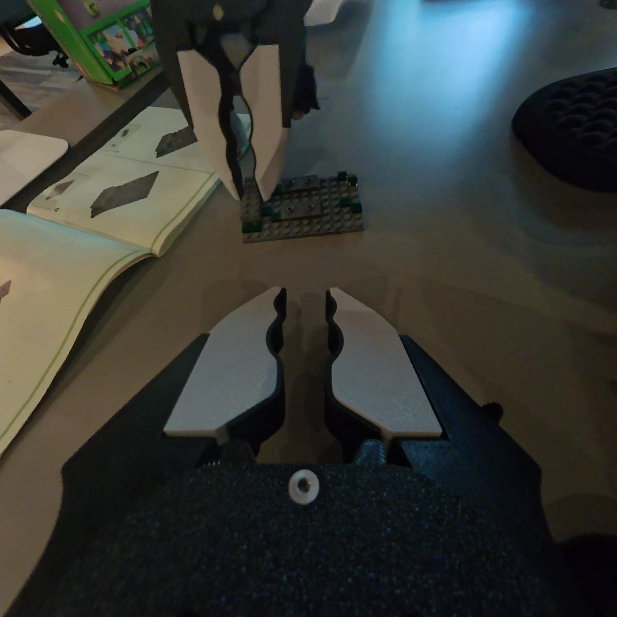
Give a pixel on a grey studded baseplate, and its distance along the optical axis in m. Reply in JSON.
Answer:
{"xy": [310, 227], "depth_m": 0.206}

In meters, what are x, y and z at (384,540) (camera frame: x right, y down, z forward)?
(0.012, 0.038, 0.043)

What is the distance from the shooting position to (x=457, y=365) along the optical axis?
0.15 m

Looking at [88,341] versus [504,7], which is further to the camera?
[504,7]

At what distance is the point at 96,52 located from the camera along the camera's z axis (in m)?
0.34

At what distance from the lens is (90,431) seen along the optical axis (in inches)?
6.17

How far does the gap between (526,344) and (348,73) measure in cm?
35.4

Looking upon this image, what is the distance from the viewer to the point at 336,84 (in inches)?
11.95

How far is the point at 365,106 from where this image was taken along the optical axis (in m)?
0.28

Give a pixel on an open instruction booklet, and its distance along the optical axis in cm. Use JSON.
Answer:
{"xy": [117, 200], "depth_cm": 25.0}

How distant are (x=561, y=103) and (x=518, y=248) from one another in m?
0.14

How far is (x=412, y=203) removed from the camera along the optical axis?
20.6 cm

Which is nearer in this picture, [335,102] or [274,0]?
[274,0]

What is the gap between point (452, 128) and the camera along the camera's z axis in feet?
0.79

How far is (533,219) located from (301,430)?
0.701 ft

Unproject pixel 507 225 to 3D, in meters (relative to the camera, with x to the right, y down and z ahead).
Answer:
(0.142, -0.059, 0.185)

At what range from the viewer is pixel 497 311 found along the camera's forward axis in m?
0.16

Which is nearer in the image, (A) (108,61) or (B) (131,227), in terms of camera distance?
(B) (131,227)

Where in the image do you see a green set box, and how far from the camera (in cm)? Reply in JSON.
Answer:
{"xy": [111, 49], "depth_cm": 35.2}

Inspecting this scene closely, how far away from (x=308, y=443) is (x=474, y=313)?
0.412 feet
